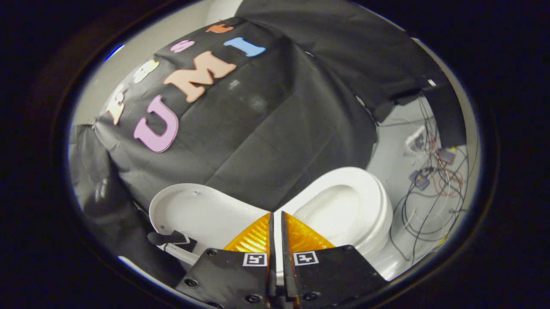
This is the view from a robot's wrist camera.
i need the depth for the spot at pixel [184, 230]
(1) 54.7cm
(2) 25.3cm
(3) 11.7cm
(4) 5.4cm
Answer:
2
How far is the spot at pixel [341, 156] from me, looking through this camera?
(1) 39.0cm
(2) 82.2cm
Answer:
2
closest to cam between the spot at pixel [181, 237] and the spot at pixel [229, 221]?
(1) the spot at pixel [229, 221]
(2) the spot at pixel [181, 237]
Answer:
2
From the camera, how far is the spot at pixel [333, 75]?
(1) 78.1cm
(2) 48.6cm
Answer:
1
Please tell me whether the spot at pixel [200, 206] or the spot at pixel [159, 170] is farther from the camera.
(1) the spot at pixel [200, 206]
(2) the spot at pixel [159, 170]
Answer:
2
